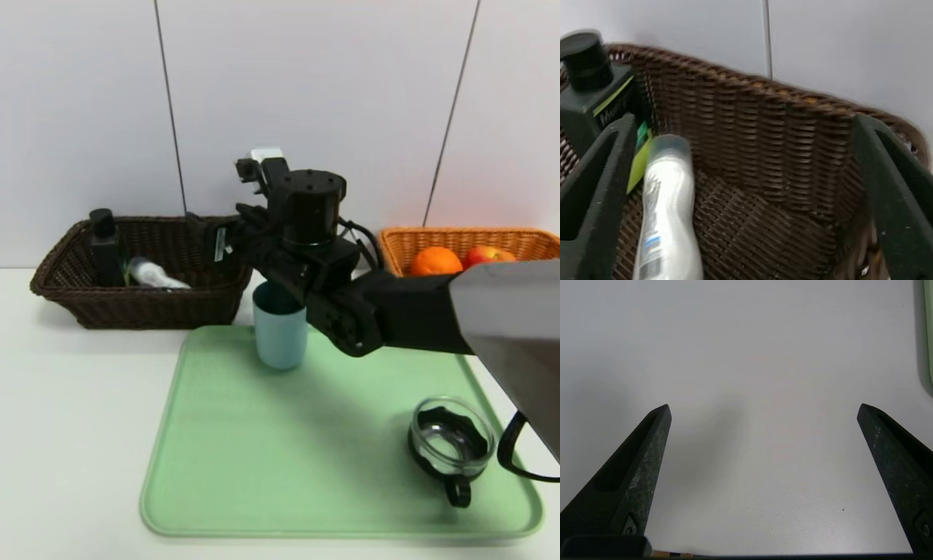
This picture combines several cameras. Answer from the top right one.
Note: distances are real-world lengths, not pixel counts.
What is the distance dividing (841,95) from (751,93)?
0.06 meters

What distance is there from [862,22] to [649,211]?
0.19 metres

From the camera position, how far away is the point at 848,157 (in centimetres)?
24.6

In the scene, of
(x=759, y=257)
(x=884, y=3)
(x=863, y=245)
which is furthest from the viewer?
(x=759, y=257)

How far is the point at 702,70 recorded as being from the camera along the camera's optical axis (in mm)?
291

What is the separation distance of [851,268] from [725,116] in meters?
0.17

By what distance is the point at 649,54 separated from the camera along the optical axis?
31.8cm

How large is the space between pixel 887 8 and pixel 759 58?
0.09m

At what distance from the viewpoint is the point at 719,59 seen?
0.29 meters

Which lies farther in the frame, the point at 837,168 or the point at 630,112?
the point at 630,112

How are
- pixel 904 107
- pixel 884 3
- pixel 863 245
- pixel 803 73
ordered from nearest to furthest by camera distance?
pixel 863 245
pixel 884 3
pixel 904 107
pixel 803 73

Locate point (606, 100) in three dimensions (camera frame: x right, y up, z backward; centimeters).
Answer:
(-10.6, 3.0, -27.4)

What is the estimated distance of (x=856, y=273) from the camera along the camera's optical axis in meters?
0.16

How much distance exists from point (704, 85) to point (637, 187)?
0.12 meters

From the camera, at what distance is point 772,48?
0.25 m

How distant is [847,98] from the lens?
0.24 m

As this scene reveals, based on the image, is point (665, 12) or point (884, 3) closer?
point (884, 3)

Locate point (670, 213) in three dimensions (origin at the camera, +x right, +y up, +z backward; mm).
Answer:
(-55, -53, -264)

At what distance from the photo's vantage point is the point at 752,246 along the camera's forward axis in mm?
286

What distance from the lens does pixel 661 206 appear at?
267 millimetres

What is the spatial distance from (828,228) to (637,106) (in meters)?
0.18

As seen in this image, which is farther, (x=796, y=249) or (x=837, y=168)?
(x=796, y=249)

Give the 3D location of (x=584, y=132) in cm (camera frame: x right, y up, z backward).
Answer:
(-12.3, 0.6, -27.2)
